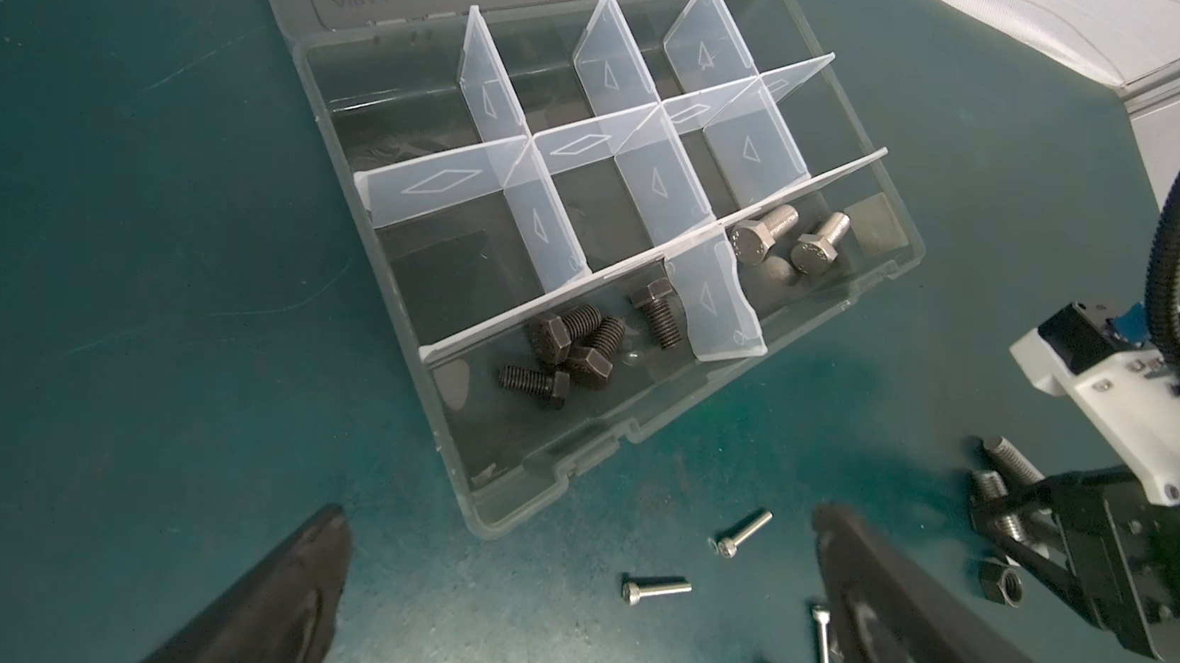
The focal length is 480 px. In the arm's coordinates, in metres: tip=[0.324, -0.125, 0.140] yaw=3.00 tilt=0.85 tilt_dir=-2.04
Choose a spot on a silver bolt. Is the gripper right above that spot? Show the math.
Silver bolt: at (727, 544)
Spot straight below the gripper: (484, 493)
Error right in the image ≈ 0.127 m
Error up in the image ≈ -0.028 m
Image right, in the arm's axes = (cos(yaw), sin(yaw)) = (cos(3.00), sin(3.00)) = (-0.990, 0.141)
Image up, in the arm's axes = (-sin(yaw), cos(yaw)) = (-0.141, -0.990)
Move = error right × image right + error up × image up = 0.127 × (-0.990, 0.141) + (-0.028) × (-0.141, -0.990) = (-0.122, 0.046) m
Target = tip + move = (0.324, -0.125) + (-0.122, 0.046) = (0.202, -0.079) m
Distance to move = √((-0.122)² + 0.046²) = 0.130 m
Lined up (within 0.02 m)? 0.130 ≥ 0.02, so no
